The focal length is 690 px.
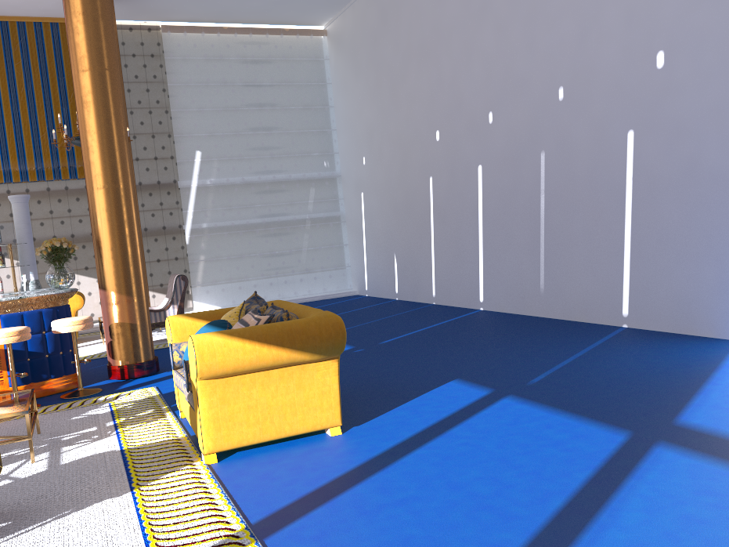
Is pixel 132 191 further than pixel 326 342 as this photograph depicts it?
Yes

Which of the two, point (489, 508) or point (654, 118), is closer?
point (489, 508)

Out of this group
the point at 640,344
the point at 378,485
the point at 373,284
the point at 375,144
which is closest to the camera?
the point at 378,485

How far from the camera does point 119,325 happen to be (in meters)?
7.69

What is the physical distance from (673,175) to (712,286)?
1161 mm

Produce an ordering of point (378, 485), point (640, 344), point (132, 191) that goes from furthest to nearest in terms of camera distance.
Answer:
point (132, 191) → point (640, 344) → point (378, 485)

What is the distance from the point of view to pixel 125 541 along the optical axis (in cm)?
337

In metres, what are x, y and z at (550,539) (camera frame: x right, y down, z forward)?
(0.78, 1.12, 2.91)

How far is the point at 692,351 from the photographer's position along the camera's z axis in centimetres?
613

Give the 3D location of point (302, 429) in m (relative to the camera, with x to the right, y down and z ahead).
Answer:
(-0.41, 1.04, 4.66)

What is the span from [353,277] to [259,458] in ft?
35.6

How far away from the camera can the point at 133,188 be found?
7.85 metres

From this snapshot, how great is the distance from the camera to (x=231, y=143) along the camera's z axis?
14278 mm

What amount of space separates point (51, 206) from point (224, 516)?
36.7 ft

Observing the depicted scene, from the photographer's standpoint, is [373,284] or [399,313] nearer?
[399,313]

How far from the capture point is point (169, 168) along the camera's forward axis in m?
14.0

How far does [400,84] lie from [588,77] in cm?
483

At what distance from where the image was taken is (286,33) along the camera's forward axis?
14640mm

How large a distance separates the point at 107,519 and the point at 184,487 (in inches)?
18.7

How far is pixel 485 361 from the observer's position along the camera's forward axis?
262 inches

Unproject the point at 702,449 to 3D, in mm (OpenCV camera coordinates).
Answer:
(1846, 959, 3733)

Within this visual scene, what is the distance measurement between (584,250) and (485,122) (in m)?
2.62

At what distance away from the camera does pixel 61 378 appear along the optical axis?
24.4 ft
